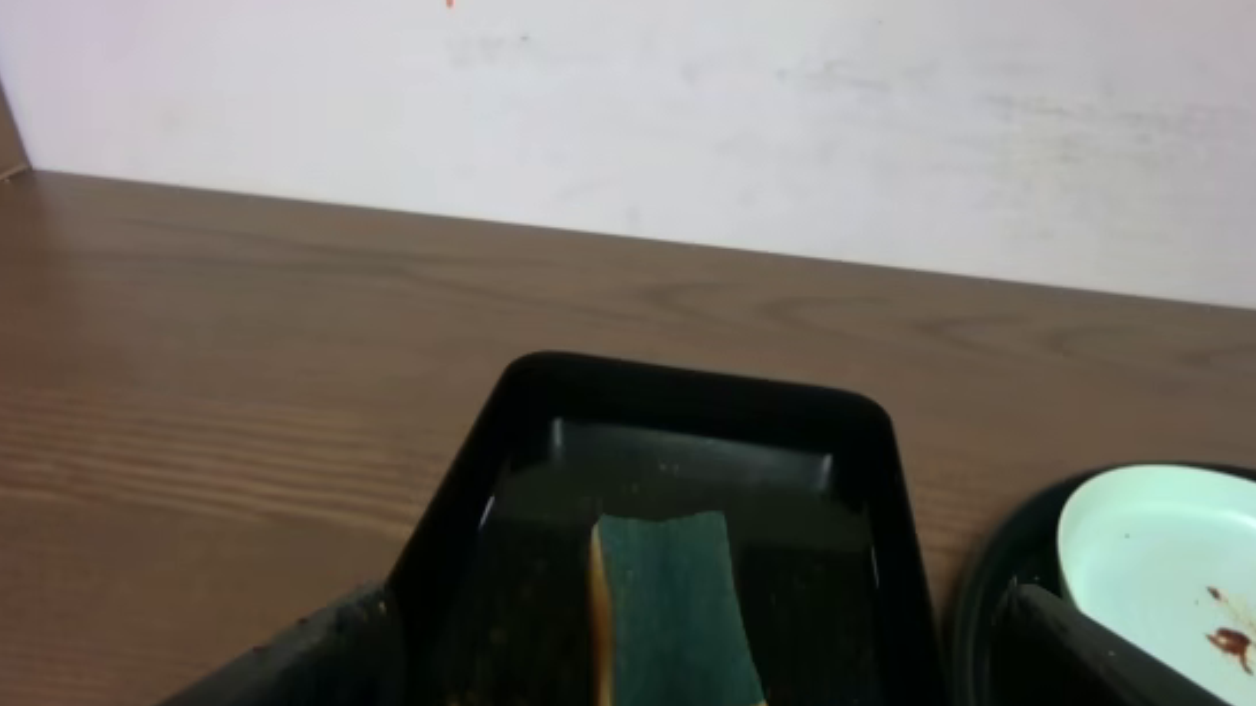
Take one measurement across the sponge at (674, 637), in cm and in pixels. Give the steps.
True size ≈ 5.1 cm
Endpoints: (594, 641), (743, 635)
Size in pixels = √((743 - 594)² + (641 - 635)²) = 149 px
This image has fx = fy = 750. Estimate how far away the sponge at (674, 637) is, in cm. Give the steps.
Depth = focal length · true size / size in pixels = 750 · 5.1 / 149 = 25.7 cm
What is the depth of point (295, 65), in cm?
54.5
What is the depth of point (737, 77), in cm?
53.6
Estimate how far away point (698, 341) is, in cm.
47.6
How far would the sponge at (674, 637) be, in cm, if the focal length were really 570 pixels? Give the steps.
Depth = focal length · true size / size in pixels = 570 · 5.1 / 149 = 19.5 cm
